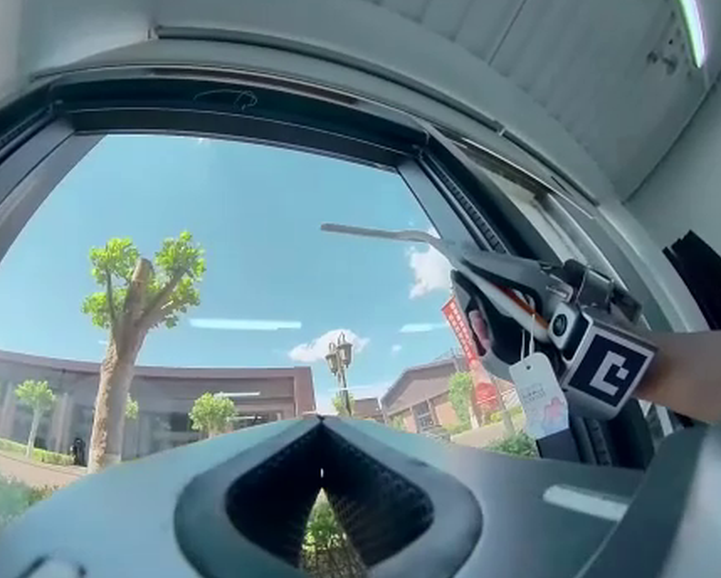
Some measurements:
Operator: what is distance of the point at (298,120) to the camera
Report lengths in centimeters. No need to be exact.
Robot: About 40 cm
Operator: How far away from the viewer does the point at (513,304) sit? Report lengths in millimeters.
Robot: About 207 mm
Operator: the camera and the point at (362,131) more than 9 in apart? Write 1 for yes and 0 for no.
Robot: 1
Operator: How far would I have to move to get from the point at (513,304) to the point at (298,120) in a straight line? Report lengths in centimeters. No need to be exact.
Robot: About 44 cm
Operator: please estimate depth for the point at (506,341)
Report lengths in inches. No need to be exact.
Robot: About 8 in
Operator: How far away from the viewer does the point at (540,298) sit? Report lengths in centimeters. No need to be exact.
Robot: About 20 cm
